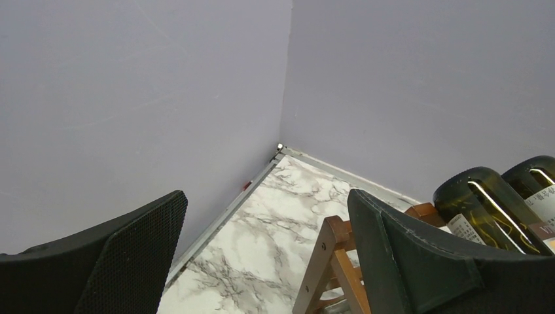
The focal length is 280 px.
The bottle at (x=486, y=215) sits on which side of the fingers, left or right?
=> right
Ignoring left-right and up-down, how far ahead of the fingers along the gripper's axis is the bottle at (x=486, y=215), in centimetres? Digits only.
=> 4.9
